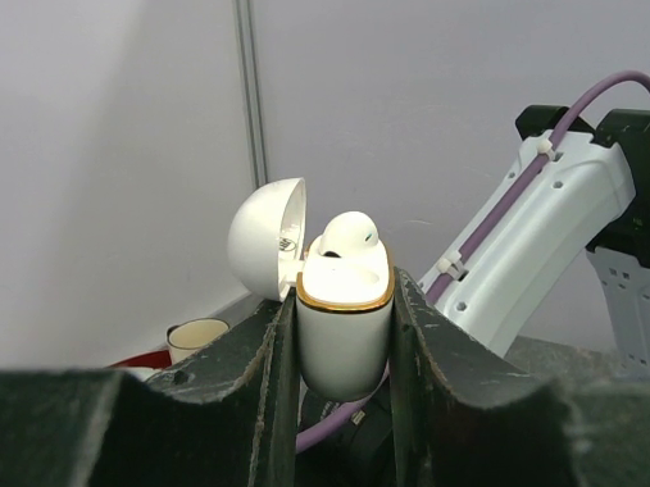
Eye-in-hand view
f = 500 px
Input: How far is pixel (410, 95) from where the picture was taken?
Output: about 85.3 cm
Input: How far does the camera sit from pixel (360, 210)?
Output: about 98.3 cm
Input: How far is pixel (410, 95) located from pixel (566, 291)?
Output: about 42.1 cm
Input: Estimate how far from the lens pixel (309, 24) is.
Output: about 91.7 cm
